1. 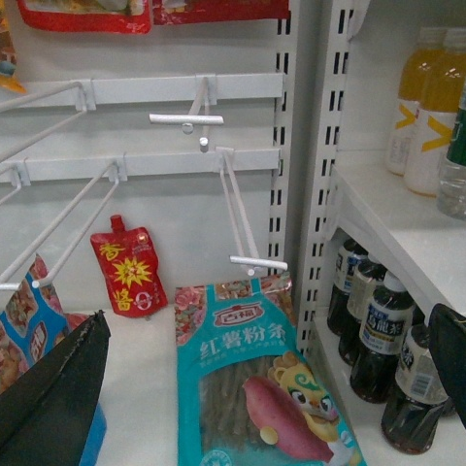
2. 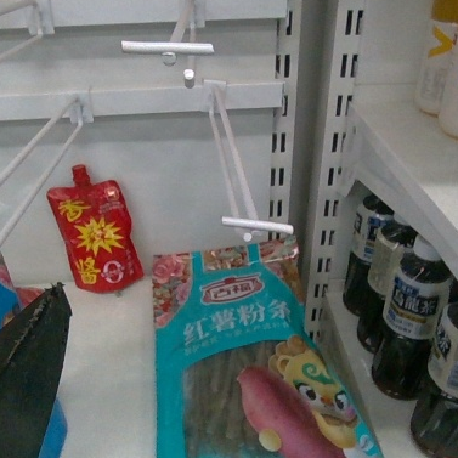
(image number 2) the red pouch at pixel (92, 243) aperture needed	9.2 cm.
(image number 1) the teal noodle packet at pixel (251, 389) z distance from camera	46.6 cm.
